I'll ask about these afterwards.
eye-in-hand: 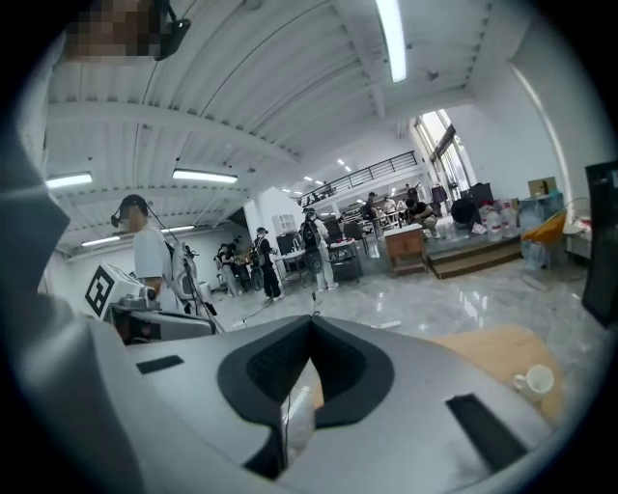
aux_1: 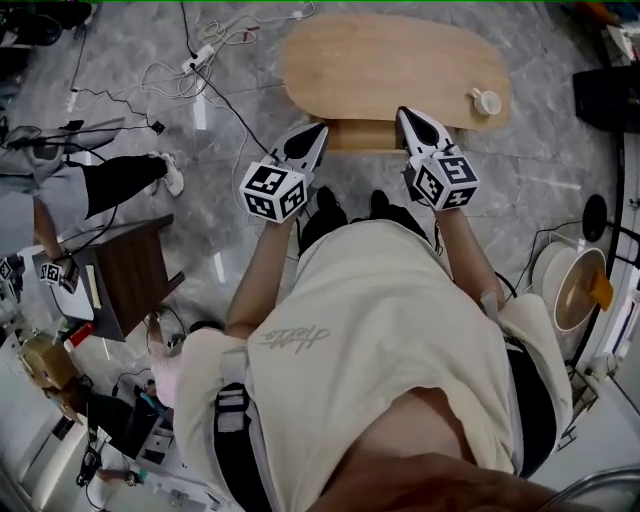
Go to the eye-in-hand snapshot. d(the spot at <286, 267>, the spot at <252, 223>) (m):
1.73
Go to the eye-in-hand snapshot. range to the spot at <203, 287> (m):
4.41
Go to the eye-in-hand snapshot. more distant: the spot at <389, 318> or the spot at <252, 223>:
spot at <252, 223>
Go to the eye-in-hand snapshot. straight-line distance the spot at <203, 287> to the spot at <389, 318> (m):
5.63
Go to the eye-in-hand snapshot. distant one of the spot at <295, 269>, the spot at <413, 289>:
spot at <295, 269>
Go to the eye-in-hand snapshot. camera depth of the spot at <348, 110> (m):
1.92
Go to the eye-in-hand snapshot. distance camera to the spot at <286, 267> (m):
4.04
